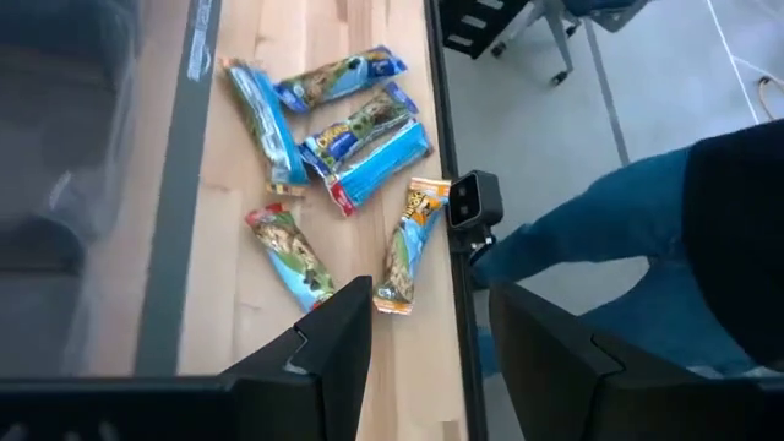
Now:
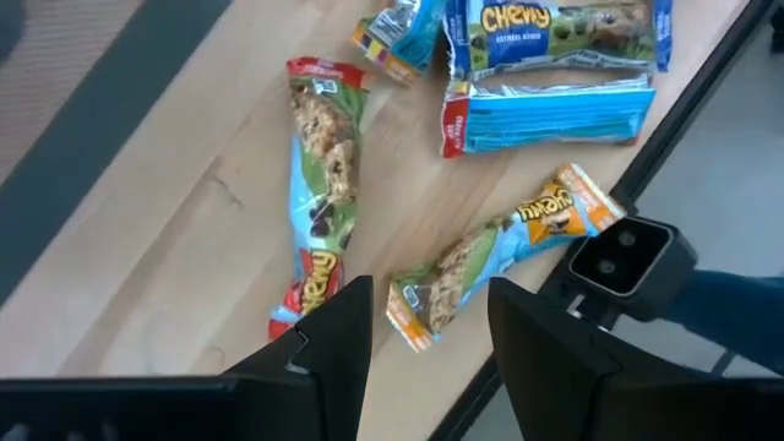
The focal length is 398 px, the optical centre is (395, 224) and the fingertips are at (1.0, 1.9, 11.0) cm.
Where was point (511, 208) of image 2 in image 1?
[399, 216]
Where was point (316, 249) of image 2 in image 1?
[319, 295]
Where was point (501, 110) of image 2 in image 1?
[357, 176]
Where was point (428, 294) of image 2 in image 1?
[391, 283]
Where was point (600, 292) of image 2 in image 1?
[472, 224]
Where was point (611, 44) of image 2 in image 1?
[383, 117]
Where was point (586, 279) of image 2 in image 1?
[462, 224]
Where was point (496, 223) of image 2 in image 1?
[397, 228]
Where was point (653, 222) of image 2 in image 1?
[466, 175]
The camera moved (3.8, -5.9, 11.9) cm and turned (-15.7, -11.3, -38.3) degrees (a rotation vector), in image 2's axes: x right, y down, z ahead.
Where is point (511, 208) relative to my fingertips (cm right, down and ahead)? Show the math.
Same point in image 1: (399, 216)
Lens distortion: small
Corrected for the turn = (399, 216) rotated by (15.7, 11.3, 38.3) degrees = (516, 141)
Disparity in y = 141 - 208 = -67 px
Pixels from centre = 141 - 224 = -83 px
Depth = (focal length * move down - pixels from centre * move ahead) / disparity = (398 * (-5.9) - (-83) * 11.9) / (-67) = (-2348.2 - (-987.7)) / (-67) = -1360.5 / (-67) = 20.3 cm
Right of the camera = (x - centre x) * depth / focal length = (511 - 395) * 20.3 / 398 = 5.9 cm
Down from the camera = (y - centre y) * depth / focal length = (208 - 224) * 20.3 / 398 = -0.8 cm
Offset = (right, down, depth) - fingertips = (5.9, -0.8, 20.3) - (1.0, 1.9, 11.0) = (4.9, -2.7, 9.3) cm
Between the fingers? no
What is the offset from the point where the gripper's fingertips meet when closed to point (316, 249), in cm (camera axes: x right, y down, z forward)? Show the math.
Same point in image 1: (319, 295)
Lens distortion: small
Corrected for the turn = (319, 295) rotated by (15.7, 11.3, 38.3) degrees = (401, 156)
Disparity in y = 156 - 249 = -93 px
Pixels from centre = 156 - 224 = -68 px
Depth = (focal length * move down - pixels from centre * move ahead) / disparity = (398 * (-5.9) - (-68) * 11.9) / (-93) = (-2348.2 - (-809.2)) / (-93) = -1539 / (-93) = 16.5 cm
Right of the camera = (x - centre x) * depth / focal length = (316 - 395) * 16.5 / 398 = -3.3 cm
Down from the camera = (y - centre y) * depth / focal length = (249 - 224) * 16.5 / 398 = 1.0 cm
Offset = (right, down, depth) - fingertips = (-3.3, 1.0, 16.5) - (1.0, 1.9, 11.0) = (-4.3, -0.9, 5.5) cm
Between the fingers? no
